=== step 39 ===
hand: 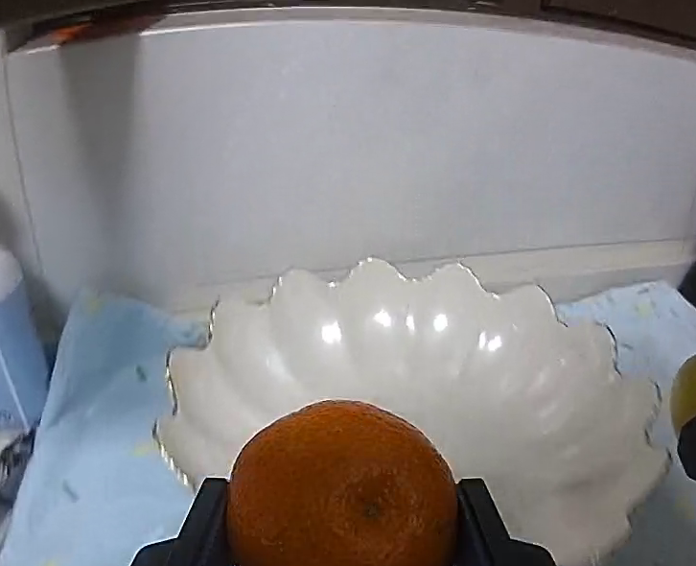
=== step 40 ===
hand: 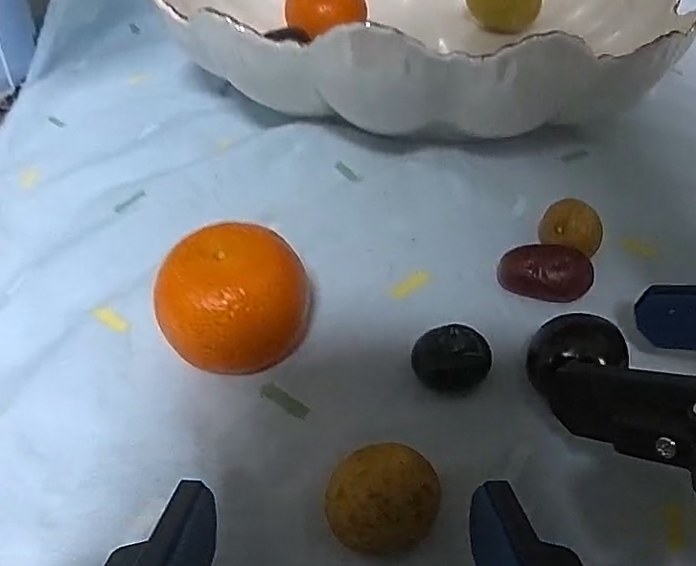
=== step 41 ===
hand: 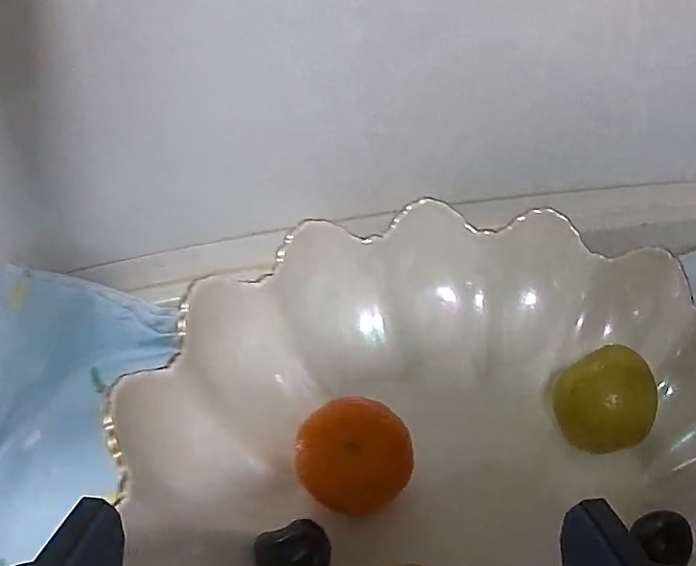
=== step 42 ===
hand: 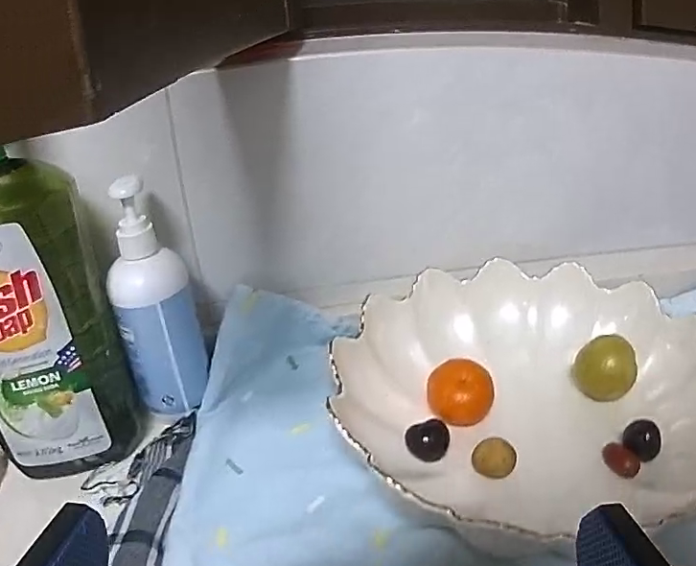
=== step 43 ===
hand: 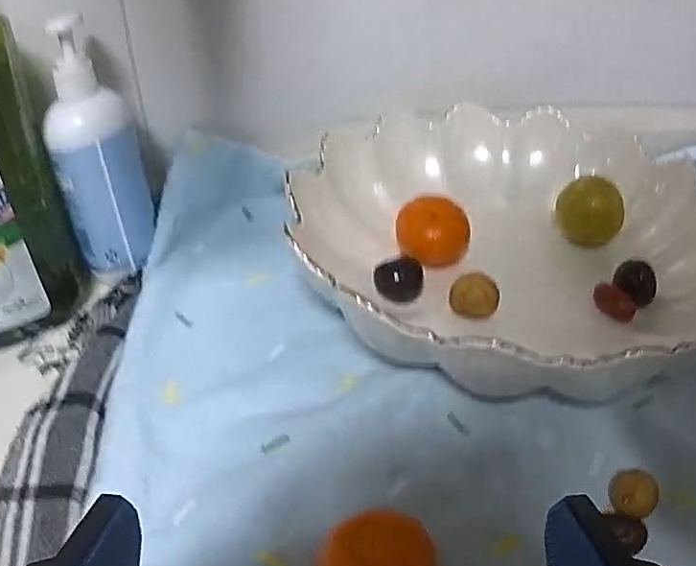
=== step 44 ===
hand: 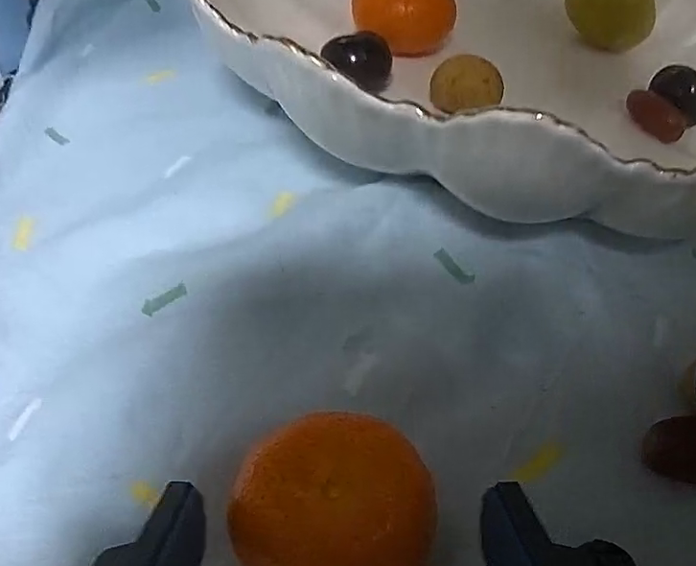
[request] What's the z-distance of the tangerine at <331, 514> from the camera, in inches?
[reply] approximately 4.1 inches
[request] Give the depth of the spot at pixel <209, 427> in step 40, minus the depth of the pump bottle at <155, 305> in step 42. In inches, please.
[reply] -8.9 inches
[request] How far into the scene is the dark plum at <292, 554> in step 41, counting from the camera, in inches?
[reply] approximately 7.6 inches
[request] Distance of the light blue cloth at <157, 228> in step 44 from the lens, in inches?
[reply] approximately 7.5 inches
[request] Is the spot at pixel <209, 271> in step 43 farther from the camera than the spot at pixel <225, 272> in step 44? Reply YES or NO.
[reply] YES
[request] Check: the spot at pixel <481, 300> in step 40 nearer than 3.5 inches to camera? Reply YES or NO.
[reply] NO
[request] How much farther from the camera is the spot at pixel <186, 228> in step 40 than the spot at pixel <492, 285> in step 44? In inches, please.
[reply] 1.4 inches
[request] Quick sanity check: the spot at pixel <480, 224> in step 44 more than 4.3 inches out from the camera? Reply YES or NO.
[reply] YES
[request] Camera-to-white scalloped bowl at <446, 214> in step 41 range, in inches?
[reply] approximately 11.6 inches
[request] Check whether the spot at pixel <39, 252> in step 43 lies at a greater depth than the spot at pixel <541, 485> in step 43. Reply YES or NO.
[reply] YES
